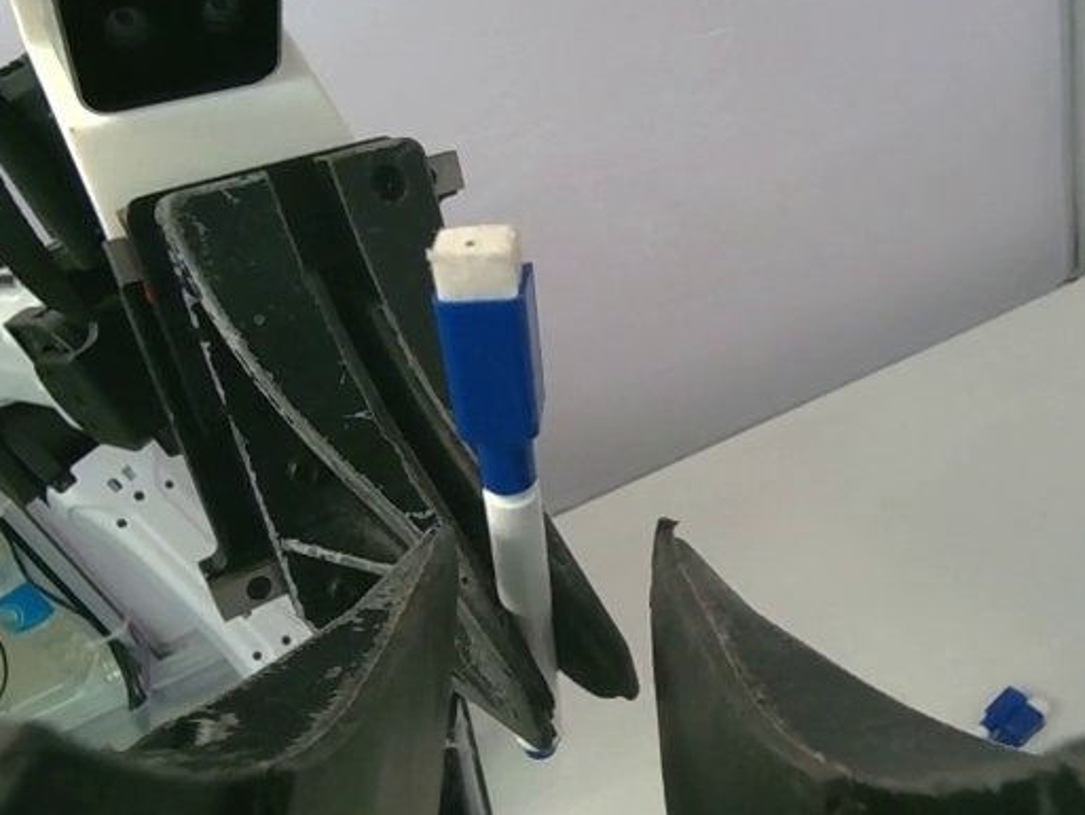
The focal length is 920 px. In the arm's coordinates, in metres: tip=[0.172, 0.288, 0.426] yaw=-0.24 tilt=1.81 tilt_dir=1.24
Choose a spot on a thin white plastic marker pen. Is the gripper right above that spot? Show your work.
Thin white plastic marker pen: pixel (485, 308)
Spot straight below the gripper: (554, 550)
Offset right in the image: about 0.008 m (measured parallel to the ground, though from here the point appears left of the landing spot)
Offset up in the image: about -0.002 m
Image right, in the arm's axes = (cos(yaw), sin(yaw)) = (cos(-0.24), sin(-0.24)) = (0.971, -0.238)
Image up, in the arm's axes = (-sin(yaw), cos(yaw)) = (0.238, 0.971)
Move = offset right * image right + offset up * image up = 0.008 * (0.971, -0.238) + (-0.002) * (0.238, 0.971) = (0.007, -0.004) m
New position = tip + move = (0.172, 0.288) + (0.007, -0.004) = (0.179, 0.284) m
Length of the move = sqrt(0.007^2 + (-0.004)^2) = 0.008 m
Lined up (within 0.02 m)? 0.008 < 0.02, so yes
